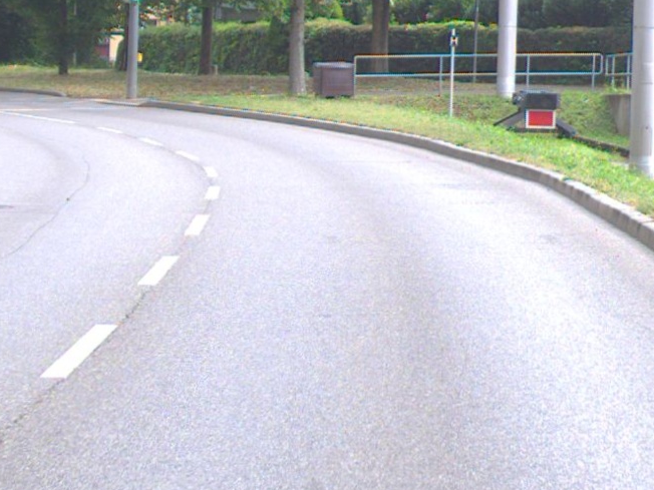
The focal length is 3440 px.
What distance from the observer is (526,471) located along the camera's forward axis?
12.2 metres

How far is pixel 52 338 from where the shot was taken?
1743 cm

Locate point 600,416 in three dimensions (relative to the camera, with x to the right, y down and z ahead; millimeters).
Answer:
(1101, 688, 13849)

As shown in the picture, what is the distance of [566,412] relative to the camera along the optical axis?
46.4 ft

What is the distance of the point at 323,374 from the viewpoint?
15729 mm

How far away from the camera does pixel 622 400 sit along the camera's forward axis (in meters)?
14.5

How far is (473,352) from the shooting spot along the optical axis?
1688 cm

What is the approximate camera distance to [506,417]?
1382 cm

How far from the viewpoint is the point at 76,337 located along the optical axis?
57.4ft

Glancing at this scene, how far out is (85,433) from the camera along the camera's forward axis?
13254mm
